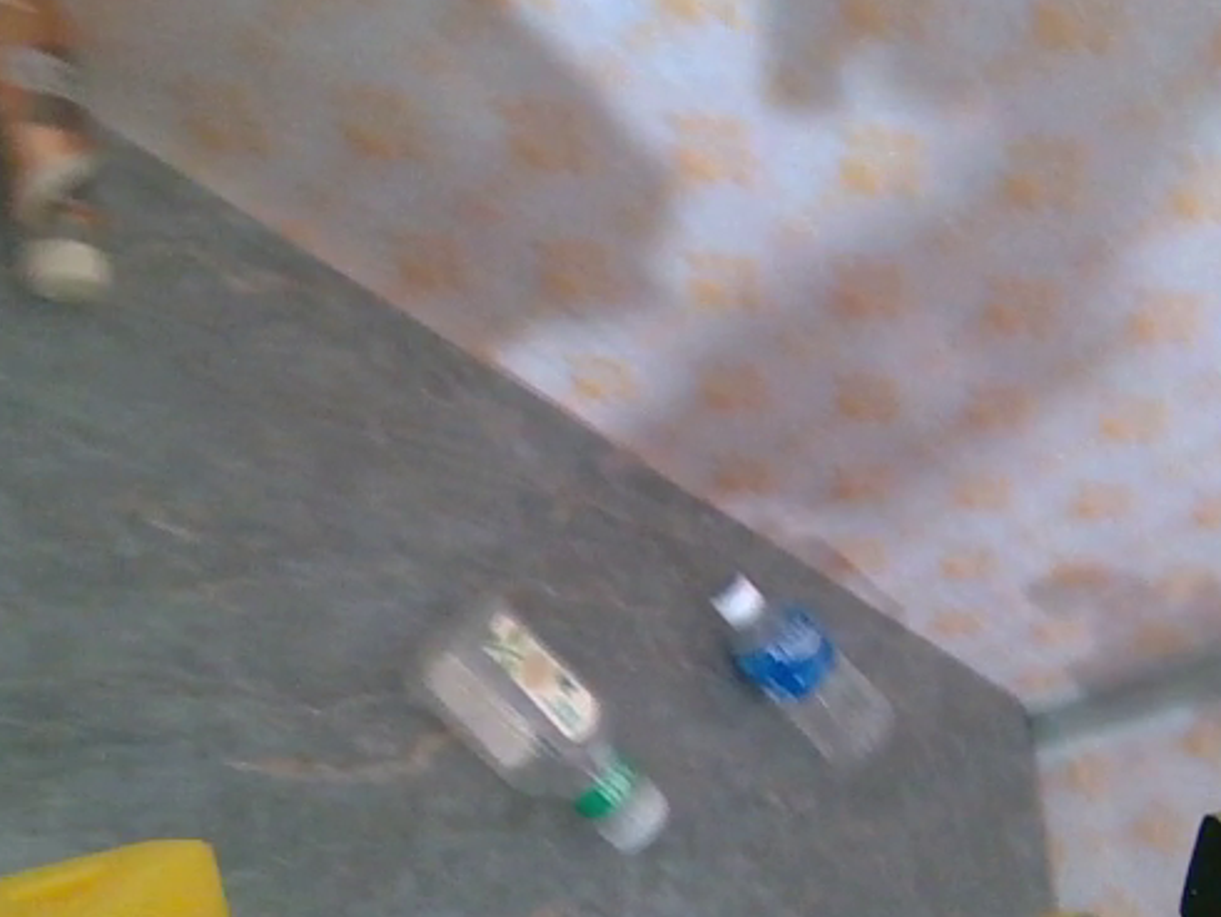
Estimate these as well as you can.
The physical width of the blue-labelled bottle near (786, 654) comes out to 5.9 cm.
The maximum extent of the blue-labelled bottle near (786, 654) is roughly 16.7 cm.
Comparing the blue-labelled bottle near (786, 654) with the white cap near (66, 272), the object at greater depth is the blue-labelled bottle.
